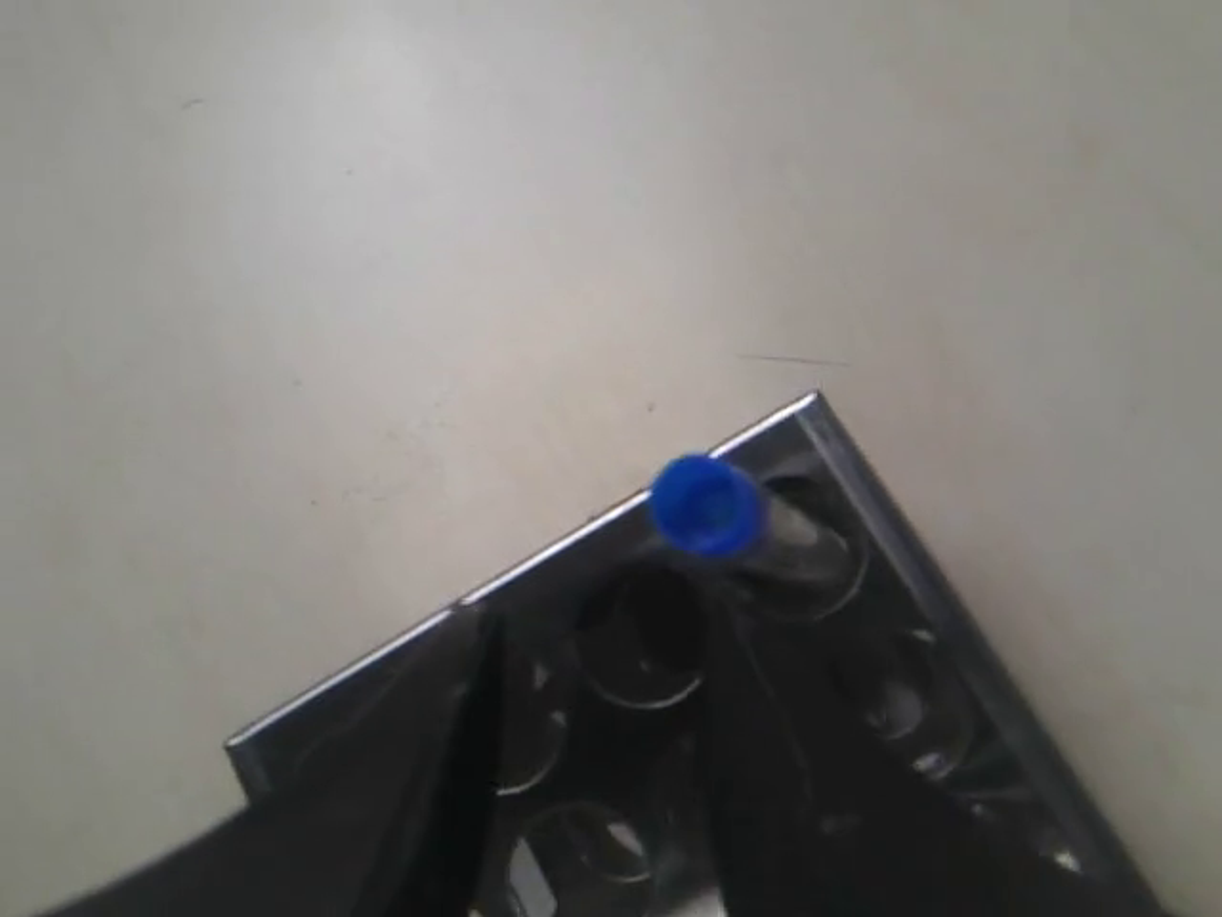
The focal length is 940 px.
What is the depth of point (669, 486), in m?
0.111
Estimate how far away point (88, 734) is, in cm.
24.8
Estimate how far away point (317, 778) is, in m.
0.076
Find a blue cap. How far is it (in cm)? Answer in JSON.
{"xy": [707, 505], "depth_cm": 11.1}
